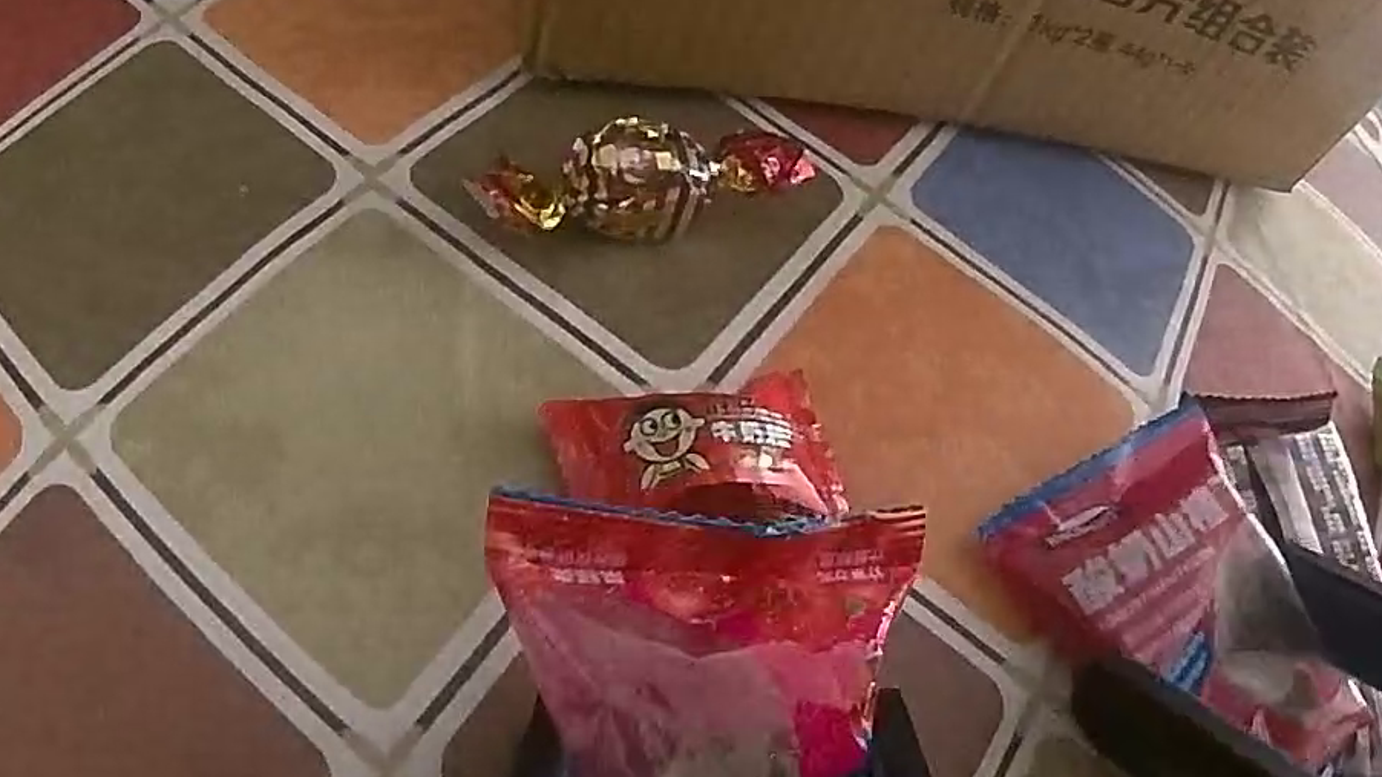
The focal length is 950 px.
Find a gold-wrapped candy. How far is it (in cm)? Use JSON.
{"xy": [632, 178], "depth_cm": 15.5}
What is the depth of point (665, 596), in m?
0.103
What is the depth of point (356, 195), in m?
0.160
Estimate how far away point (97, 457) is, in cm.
12.6
